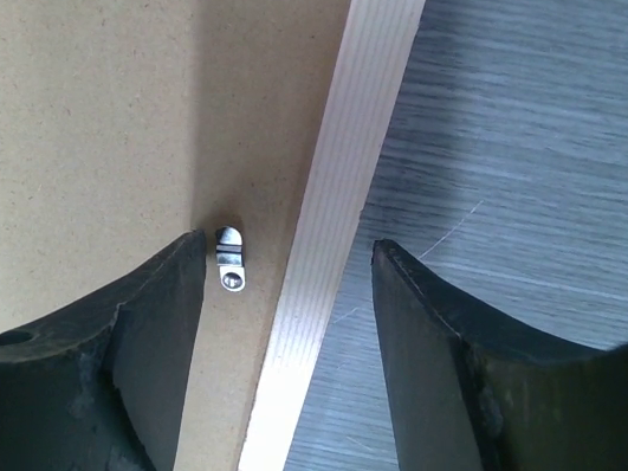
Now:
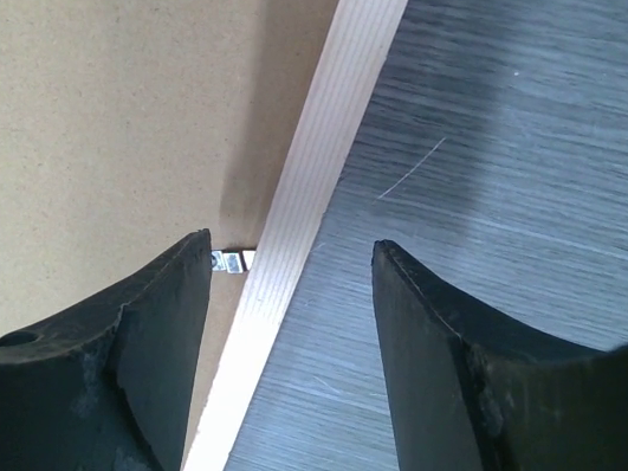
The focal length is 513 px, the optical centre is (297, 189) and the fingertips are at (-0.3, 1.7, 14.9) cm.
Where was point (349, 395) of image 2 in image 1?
[383, 453]
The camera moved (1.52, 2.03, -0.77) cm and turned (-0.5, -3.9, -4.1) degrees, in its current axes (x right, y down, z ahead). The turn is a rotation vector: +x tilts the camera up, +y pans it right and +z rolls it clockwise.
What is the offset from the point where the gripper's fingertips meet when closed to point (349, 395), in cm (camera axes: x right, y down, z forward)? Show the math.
In image 1: (383, 453)
Lens distortion: small
Corrected for the turn = (383, 453) rotated by (0.5, 3.9, 4.1) degrees = (400, 457)
Disparity in y = 457 - 395 = 62 px
Pixels from centre = 457 - 189 = 268 px
Depth = (focal length * move down - pixels from centre * move ahead) / disparity = (513 * 2.03 - 268 * (-0.77)) / 62 = (1041.39 - (-206.36)) / 62 = 1247.75 / 62 = 20.1 cm
Right of the camera = (x - centre x) * depth / focal length = (349 - 297) * 20.1 / 513 = 2.0 cm
Down from the camera = (y - centre y) * depth / focal length = (395 - 189) * 20.1 / 513 = 8.1 cm
From the fingertips = (right, down, depth) - fingertips = (2.0, 8.1, 20.1) - (-0.3, 1.7, 14.9) = (2.3, 6.4, 5.2) cm
Would closing now pinch that exact spot? no
